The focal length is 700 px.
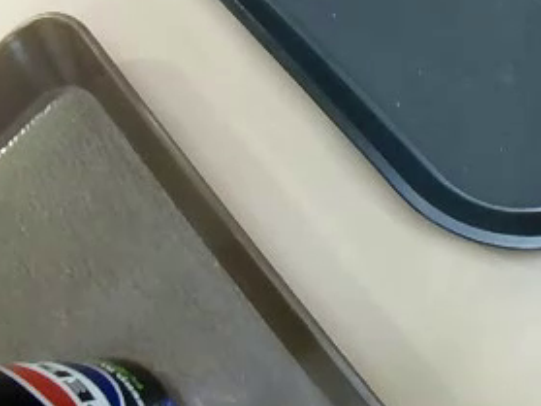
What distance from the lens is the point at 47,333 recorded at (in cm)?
26.8

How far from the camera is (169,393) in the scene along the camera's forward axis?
0.251 metres

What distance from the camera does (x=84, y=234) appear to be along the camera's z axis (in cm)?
27.0

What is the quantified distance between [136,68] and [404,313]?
0.472ft

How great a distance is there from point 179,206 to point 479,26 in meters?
0.131

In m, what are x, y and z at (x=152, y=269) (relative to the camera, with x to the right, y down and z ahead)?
(-0.045, 0.024, 0.261)

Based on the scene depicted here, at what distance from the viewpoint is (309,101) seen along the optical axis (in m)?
0.259

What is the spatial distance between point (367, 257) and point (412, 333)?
0.102 ft

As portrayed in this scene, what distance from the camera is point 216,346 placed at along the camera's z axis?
25.0cm

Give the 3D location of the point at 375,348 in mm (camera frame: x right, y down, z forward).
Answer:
(36, 51, 239)

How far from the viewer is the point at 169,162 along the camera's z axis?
26.3cm

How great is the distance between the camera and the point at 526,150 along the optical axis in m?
0.234

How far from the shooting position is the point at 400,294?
0.787ft

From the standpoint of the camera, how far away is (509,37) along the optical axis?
242mm

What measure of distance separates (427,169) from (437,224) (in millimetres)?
20

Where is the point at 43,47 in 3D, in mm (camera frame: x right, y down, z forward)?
(-93, -64, 273)

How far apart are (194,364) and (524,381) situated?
0.118m

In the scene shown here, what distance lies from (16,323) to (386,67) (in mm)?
178
